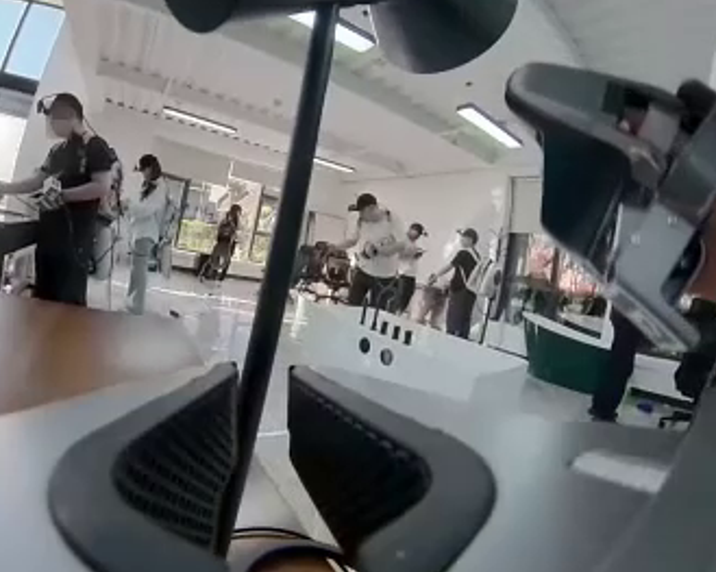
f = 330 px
The range from the camera to pixel (199, 201) is 17.7 feet.
Seen from the camera, pixel (270, 46) lies at a depth of 7.8 feet.
The distance between the lens and pixel (131, 116) is 14.5 feet.
The z-distance from the camera to pixel (547, 316) is 16.2 feet.
In the real scene, pixel (35, 338) and pixel (453, 346) are separated by 7.1 feet, point to point.
The depth of pixel (453, 346) minus the depth of pixel (35, 338) comes out to 5.7 feet.
